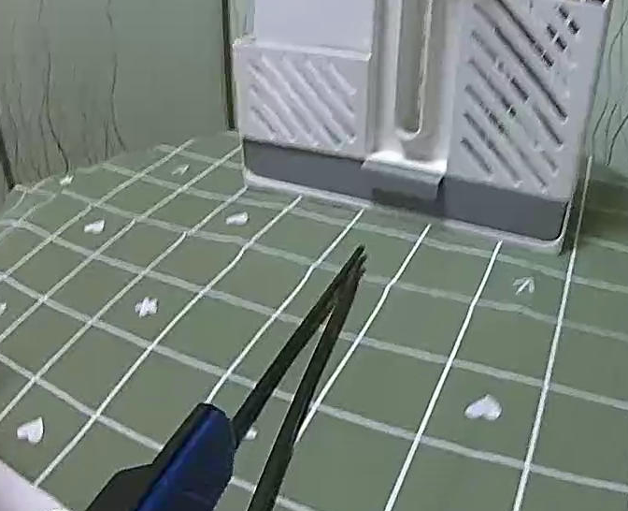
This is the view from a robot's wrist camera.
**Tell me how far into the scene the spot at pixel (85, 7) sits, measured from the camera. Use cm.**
about 75.6 cm

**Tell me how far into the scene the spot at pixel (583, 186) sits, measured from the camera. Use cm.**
about 41.8 cm

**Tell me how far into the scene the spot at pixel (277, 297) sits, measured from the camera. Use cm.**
about 32.3 cm

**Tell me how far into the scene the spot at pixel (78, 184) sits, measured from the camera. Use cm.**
about 45.0 cm

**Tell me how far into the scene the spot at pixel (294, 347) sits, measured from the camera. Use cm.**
about 28.5 cm

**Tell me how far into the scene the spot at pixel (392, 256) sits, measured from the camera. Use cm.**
about 34.8 cm

